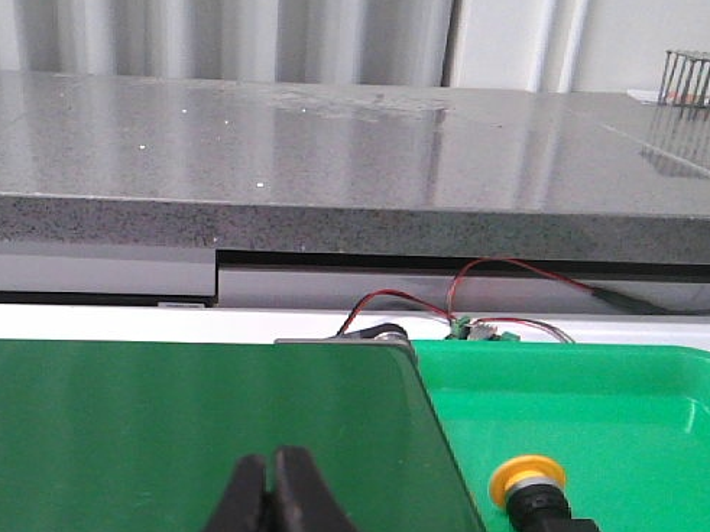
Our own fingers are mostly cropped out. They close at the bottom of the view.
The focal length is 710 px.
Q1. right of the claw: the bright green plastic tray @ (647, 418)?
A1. Yep.

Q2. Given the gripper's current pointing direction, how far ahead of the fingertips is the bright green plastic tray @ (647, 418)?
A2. 0.28 m.

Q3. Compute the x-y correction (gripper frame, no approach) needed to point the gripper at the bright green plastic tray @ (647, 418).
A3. Right: 0.23 m, then down: 0.14 m.

